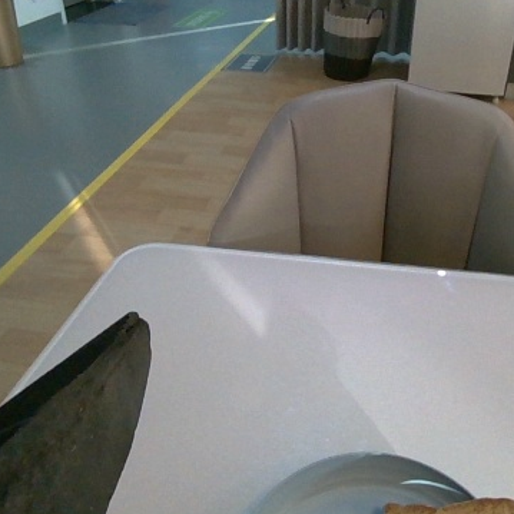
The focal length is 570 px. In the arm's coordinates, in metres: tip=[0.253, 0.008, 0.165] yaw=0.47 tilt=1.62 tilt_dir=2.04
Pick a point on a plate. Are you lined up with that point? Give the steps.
Plate: pixel (302, 510)
Where the gripper would land if lowered straight down: below the picture
Error right in the picture ≈ -0.019 m
Error up in the picture ≈ 0.197 m
Picture right, in the arm's axes = (cos(yaw), sin(yaw)) = (cos(0.47), sin(0.47)) = (0.892, 0.453)
Picture up, in the arm's axes = (-sin(yaw), cos(yaw)) = (-0.453, 0.892)
Move = error right × picture right + error up × picture up = -0.019 × (0.892, 0.453) + 0.197 × (-0.453, 0.892) = (-0.106, 0.167) m
New position = tip + move = (0.253, 0.008) + (-0.106, 0.167) = (0.147, 0.175) m
Length of the move = √((-0.106)² + 0.167²) = 0.198 m
Lined up (within 0.02 m)? 0.198 ≥ 0.02, so no
